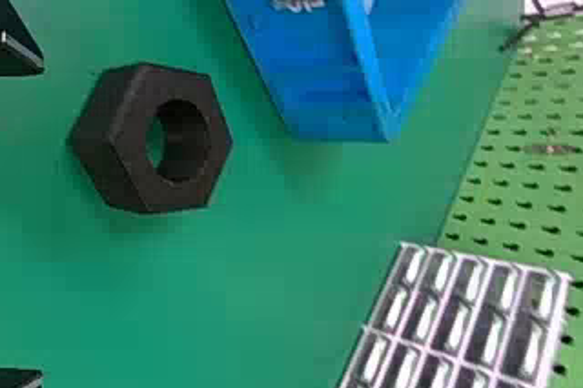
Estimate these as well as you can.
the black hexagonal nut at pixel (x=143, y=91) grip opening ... 10.0 centimeters.
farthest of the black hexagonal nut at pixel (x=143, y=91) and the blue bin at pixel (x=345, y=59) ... The blue bin.
